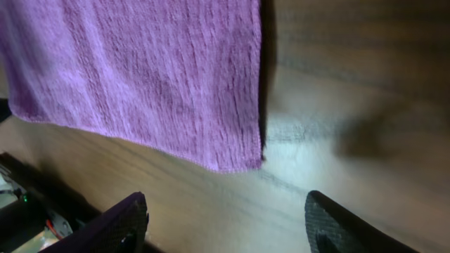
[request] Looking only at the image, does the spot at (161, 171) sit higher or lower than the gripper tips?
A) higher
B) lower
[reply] A
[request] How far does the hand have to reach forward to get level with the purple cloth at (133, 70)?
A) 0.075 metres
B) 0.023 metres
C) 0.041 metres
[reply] A
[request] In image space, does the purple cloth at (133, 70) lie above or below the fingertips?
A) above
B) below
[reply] A
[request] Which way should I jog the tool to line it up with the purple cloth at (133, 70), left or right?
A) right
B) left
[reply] B
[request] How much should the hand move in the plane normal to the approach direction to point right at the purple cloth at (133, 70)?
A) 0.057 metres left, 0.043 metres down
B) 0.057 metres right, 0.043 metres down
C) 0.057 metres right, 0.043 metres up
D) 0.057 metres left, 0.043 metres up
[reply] D
